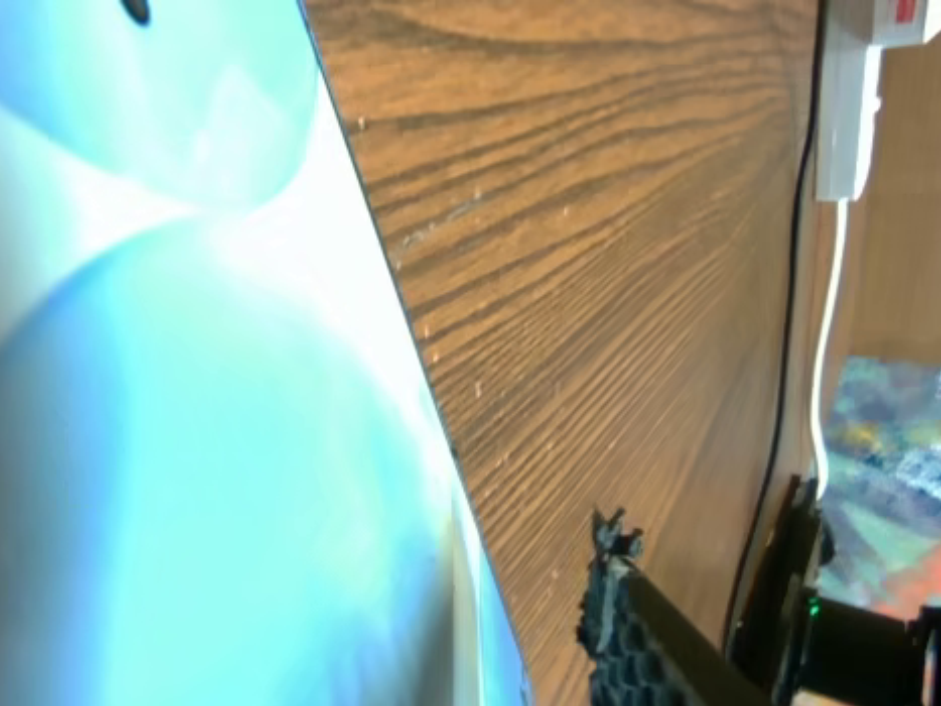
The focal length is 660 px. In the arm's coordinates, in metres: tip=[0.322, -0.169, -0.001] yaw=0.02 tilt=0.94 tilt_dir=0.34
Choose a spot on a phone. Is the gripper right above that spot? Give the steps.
Phone: at (133, 523)
Where the gripper would land: (356, 564)
Error right in the picture ≈ -0.035 m
Error up in the picture ≈ 0.020 m
Picture right, in the arm's axes = (cos(yaw), sin(yaw)) = (cos(0.02), sin(0.02)) = (1.000, 0.020)
Picture up, in the arm's axes = (-sin(yaw), cos(yaw)) = (-0.020, 1.000)
Move = error right · picture right + error up · picture up = -0.035 · (1.000, 0.020) + 0.020 · (-0.020, 1.000) = (-0.035, 0.019) m
Goal = tip + move = (0.322, -0.169) + (-0.035, 0.019) = (0.287, -0.150) m
Length of the move = √((-0.035)² + 0.019²) = 0.040 m
Lined up (within 0.02 m)? 0.040 ≥ 0.02, so no
